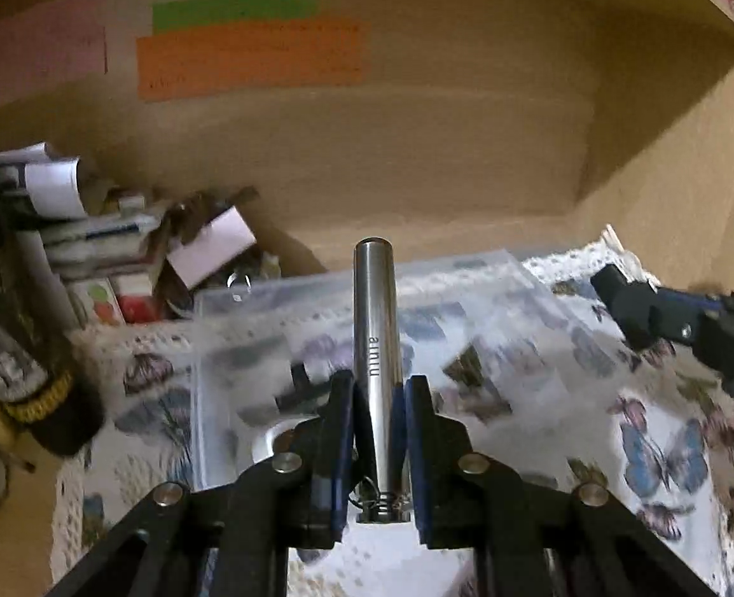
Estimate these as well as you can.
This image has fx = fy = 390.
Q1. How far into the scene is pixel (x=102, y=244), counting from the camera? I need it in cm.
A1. 22.5

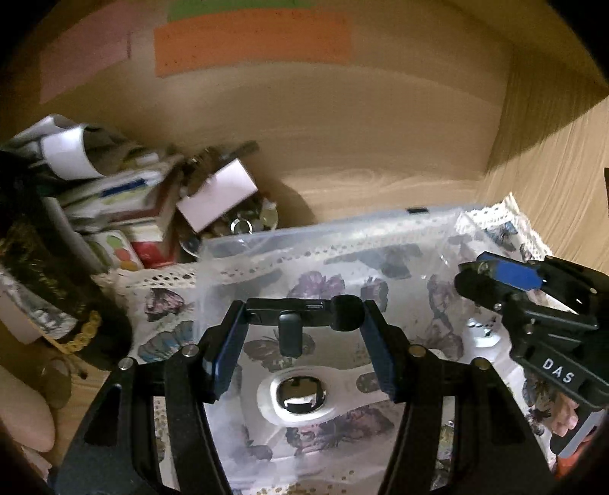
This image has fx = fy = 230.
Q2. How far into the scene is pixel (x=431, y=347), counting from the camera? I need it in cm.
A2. 17.5

